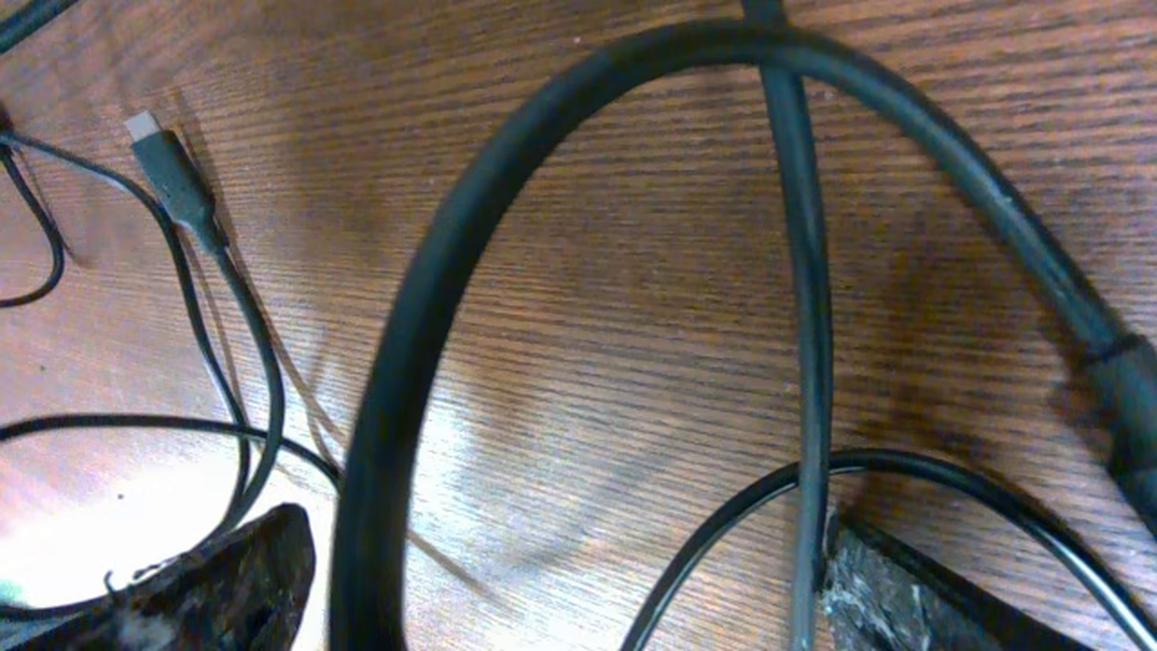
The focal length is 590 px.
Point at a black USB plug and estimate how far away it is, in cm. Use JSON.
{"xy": [163, 156], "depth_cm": 16.4}
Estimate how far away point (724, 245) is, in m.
0.092
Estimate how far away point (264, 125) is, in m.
0.147
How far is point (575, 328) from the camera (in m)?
0.113
